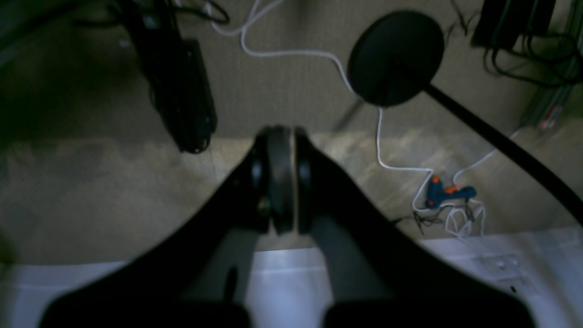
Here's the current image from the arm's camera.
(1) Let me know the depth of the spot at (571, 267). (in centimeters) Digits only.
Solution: 105.3
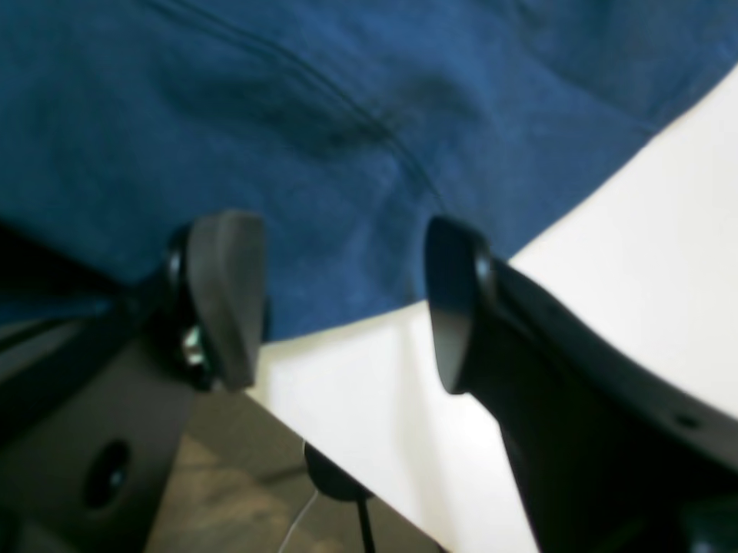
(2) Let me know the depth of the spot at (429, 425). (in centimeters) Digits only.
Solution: 16.8
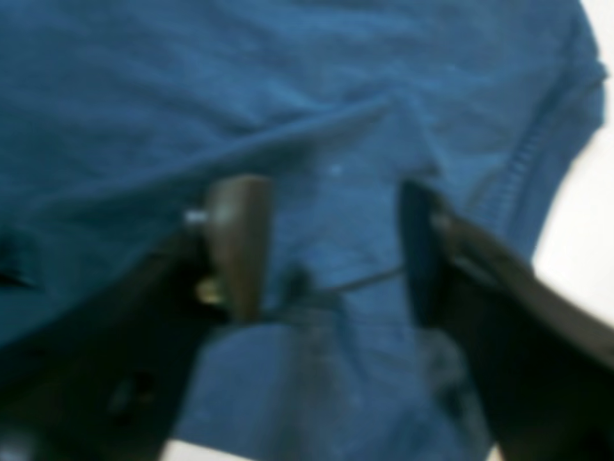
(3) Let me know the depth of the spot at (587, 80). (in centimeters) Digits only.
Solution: 15.0
